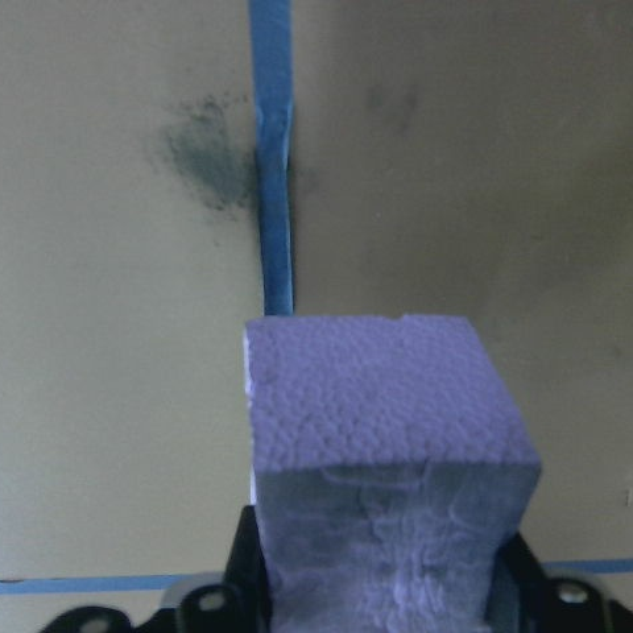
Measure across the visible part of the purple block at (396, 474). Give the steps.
True size ~ 5.4 cm
Edge pixels: (256, 477), (538, 471)
Apparent size = sqrt((538 - 256)**2 + (477 - 471)**2) = 282 px
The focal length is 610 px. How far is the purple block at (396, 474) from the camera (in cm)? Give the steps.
Distance = focal length * true size / apparent size = 610 * 5.4 / 282 = 11.7 cm
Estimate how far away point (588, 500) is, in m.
0.247
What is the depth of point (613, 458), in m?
0.234
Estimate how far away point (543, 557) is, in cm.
26.6
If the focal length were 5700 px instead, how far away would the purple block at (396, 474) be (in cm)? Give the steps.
Distance = focal length * true size / apparent size = 5700 * 5.4 / 282 = 109.1 cm
